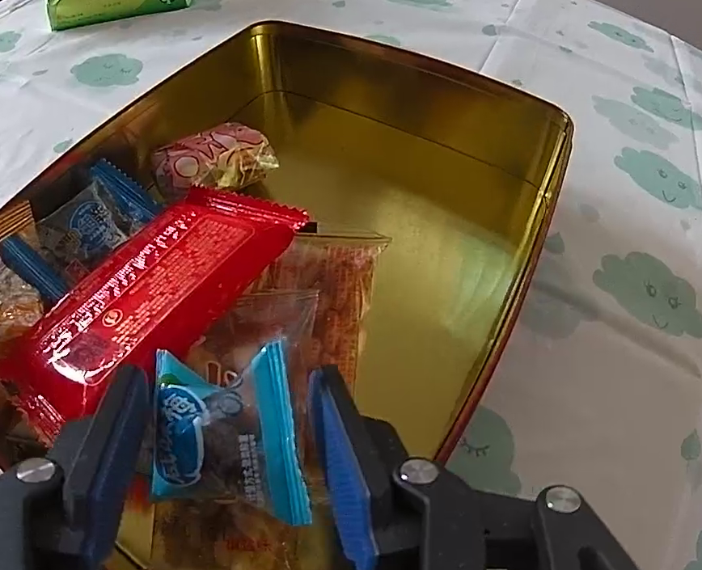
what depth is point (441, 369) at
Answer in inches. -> 7.3 inches
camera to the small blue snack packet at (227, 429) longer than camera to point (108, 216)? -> no
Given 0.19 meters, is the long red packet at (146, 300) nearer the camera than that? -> yes
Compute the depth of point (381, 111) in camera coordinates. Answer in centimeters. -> 25.6 centimeters
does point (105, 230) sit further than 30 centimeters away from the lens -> no
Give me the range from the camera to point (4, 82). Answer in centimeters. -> 30.2 centimeters
